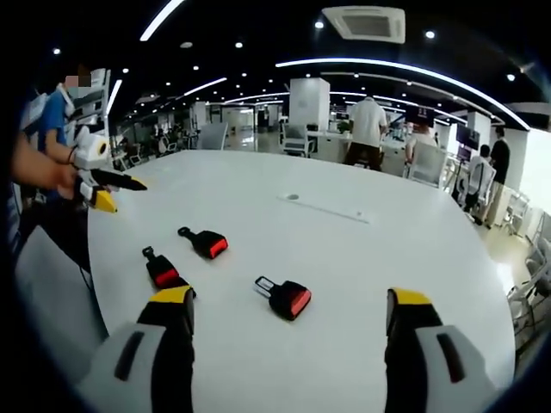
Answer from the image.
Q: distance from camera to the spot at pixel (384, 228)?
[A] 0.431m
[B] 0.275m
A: [A]
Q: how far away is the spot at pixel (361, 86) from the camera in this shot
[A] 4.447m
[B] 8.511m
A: [A]
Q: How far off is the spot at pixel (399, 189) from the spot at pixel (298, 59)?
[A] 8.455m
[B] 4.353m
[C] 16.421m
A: [B]
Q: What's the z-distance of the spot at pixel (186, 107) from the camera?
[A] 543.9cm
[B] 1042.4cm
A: [A]
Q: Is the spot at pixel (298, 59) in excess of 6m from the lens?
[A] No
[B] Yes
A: [A]
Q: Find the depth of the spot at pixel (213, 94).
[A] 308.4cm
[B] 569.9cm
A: [B]
